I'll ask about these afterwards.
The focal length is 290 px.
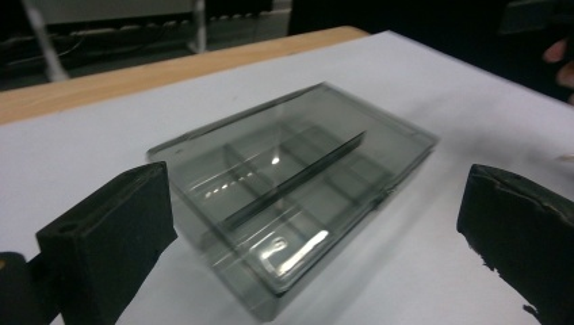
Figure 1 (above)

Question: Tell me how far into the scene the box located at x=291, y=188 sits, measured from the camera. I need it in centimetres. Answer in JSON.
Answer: {"estimate_cm": 24.5}

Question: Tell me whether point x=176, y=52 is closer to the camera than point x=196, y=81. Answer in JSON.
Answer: {"estimate": false}

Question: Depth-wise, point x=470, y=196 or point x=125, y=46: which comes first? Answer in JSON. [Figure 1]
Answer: {"estimate": "point x=470, y=196"}

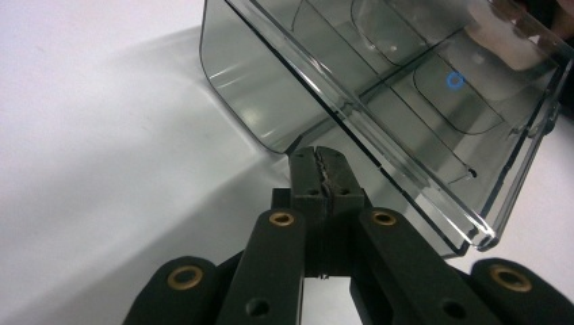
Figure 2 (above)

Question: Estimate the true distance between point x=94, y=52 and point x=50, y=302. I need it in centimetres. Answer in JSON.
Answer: {"estimate_cm": 9.8}

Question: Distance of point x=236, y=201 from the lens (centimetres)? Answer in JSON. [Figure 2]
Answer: {"estimate_cm": 11.7}

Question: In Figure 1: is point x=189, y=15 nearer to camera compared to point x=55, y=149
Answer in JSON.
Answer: {"estimate": false}

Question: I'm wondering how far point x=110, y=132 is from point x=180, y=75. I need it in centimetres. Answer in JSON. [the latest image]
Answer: {"estimate_cm": 4.2}

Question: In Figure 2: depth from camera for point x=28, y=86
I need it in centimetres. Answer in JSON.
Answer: {"estimate_cm": 10.9}

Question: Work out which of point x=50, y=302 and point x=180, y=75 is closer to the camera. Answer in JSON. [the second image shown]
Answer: {"estimate": "point x=50, y=302"}

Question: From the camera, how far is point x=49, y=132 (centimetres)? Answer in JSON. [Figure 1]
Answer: {"estimate_cm": 25.4}

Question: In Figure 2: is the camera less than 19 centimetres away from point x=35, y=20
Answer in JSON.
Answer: {"estimate": true}

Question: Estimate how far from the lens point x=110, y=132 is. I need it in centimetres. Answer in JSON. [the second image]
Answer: {"estimate_cm": 11.2}

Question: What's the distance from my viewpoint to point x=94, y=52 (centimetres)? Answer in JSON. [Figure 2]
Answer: {"estimate_cm": 12.5}

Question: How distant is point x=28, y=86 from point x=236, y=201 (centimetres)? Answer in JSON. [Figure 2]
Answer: {"estimate_cm": 8.8}

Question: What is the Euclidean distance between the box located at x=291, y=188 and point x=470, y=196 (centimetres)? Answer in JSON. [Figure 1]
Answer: {"estimate_cm": 17.1}

